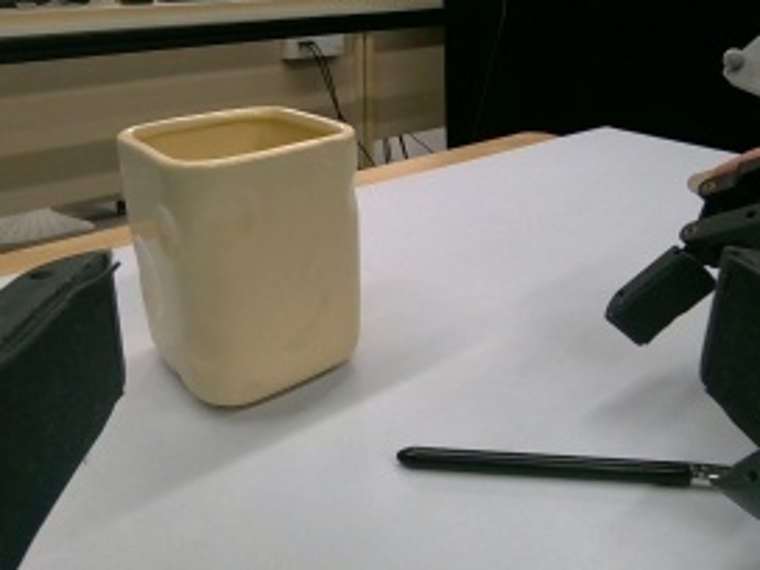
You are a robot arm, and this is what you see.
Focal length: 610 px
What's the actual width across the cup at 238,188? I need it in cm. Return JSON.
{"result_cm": 9.4}
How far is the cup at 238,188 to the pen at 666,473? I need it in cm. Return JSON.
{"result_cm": 18.3}
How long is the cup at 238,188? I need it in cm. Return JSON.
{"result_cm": 13.3}
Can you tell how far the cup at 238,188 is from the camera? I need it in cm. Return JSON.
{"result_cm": 21.8}
